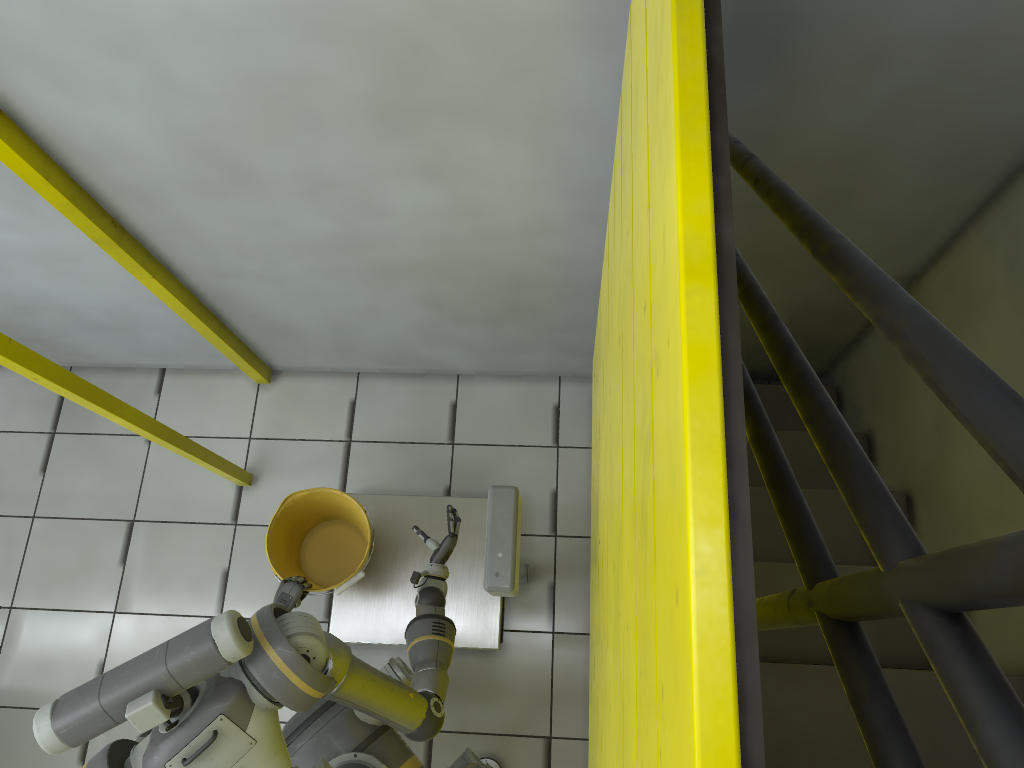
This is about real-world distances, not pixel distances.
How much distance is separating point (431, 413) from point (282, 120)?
52.46 inches

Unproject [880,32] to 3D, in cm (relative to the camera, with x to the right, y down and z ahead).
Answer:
(53.9, -51.4, 111.0)

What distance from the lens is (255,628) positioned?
4.381ft

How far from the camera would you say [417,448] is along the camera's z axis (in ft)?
8.260

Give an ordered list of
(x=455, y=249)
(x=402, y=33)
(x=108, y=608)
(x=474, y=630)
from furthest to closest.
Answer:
(x=108, y=608)
(x=474, y=630)
(x=455, y=249)
(x=402, y=33)

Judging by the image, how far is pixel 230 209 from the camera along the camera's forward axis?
1.654 meters

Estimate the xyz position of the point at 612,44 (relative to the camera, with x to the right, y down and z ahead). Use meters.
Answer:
(0.153, -0.517, 1.155)

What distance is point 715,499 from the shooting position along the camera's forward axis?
1.462 feet

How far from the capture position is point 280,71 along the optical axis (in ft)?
4.077

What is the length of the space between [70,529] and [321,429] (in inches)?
34.57

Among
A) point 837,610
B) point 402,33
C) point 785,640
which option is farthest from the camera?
point 785,640

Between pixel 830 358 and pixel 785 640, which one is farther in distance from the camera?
pixel 830 358

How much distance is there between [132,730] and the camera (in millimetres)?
2283

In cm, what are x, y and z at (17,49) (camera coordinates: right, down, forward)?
(-79.7, -53.9, 122.2)

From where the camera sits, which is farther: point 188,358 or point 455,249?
point 188,358

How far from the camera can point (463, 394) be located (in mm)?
2570

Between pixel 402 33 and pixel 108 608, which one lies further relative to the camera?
pixel 108 608

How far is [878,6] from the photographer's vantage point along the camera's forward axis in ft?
3.498

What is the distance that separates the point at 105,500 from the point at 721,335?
255.6 centimetres

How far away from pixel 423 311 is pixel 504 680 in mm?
1120

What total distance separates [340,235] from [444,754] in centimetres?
150.8

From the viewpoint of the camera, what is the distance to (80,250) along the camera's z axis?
1.865 meters

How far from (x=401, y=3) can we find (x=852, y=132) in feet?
2.605
